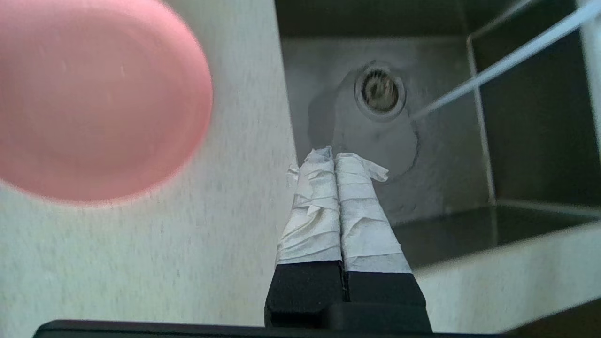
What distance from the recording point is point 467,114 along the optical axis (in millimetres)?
674

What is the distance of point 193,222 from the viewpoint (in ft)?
0.973

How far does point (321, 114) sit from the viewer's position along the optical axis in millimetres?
579

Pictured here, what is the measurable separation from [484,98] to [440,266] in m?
0.457

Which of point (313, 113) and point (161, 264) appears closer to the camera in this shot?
point (161, 264)

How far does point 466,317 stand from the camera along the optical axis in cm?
37.8

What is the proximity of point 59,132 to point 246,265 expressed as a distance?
0.208 meters

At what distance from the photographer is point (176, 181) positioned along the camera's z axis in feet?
0.964

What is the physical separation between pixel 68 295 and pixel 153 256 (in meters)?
0.074

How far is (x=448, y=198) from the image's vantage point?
64.5 centimetres

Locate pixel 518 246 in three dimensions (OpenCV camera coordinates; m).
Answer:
(0.292, 0.101, 0.412)

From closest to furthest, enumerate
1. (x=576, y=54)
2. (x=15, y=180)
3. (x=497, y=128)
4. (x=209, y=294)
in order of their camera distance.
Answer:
(x=15, y=180) → (x=209, y=294) → (x=576, y=54) → (x=497, y=128)

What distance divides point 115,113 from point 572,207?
691mm

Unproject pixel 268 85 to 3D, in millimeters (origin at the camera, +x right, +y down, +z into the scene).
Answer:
(-38, -94, 328)

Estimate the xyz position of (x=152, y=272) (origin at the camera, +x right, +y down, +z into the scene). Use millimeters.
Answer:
(-142, 93, 283)

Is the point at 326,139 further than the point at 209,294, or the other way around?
the point at 326,139

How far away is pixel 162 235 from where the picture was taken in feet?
0.944

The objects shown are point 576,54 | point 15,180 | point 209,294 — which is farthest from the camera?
point 576,54

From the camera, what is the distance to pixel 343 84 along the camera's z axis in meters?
0.597

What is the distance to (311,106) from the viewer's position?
57.4cm

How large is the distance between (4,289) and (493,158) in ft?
2.571

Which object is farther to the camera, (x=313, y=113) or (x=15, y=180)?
(x=313, y=113)

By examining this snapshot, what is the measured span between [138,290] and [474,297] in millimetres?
386
